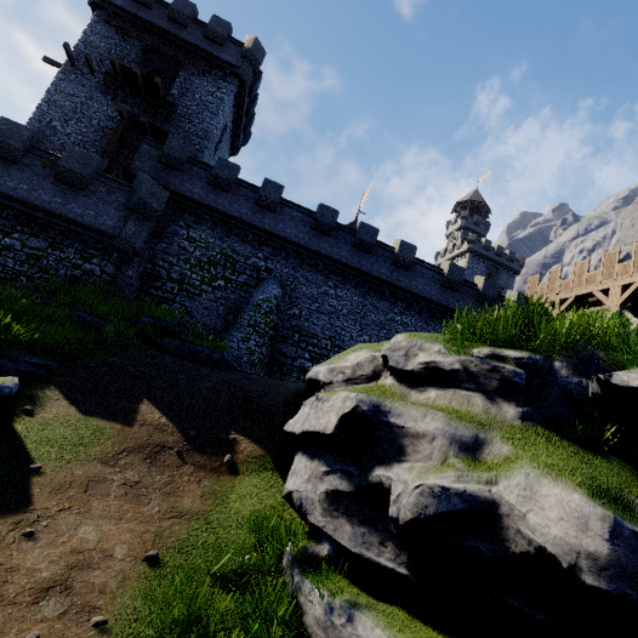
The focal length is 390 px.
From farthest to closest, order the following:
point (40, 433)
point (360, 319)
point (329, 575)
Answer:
point (360, 319), point (40, 433), point (329, 575)

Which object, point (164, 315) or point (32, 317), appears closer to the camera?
point (32, 317)

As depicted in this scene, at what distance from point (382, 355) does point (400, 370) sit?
531mm

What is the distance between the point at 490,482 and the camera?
18.1ft

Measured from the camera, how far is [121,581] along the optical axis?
6.59 meters

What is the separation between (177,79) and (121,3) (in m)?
5.96

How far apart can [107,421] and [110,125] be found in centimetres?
2229

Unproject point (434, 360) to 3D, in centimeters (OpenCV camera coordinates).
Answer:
(223, 80, 740)

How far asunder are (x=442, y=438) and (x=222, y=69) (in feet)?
100

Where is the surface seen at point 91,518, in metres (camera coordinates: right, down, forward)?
(-4.31, 3.79, 7.59)

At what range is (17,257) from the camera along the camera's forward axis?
61.1ft

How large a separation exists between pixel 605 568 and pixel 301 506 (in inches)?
204

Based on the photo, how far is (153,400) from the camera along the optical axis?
1235 cm

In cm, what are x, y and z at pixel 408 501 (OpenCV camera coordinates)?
(135, 275, 586)

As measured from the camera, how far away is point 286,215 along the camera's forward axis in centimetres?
2498

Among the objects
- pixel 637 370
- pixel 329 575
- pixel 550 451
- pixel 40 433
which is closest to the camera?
pixel 637 370

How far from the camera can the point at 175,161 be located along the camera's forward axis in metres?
23.2

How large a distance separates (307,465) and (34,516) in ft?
16.3

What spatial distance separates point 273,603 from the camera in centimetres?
729

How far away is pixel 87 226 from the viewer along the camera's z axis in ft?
62.8

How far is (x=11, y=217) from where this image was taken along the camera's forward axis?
61.6ft

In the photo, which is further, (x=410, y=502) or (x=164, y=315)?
(x=164, y=315)

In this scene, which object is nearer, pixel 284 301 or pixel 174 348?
pixel 174 348
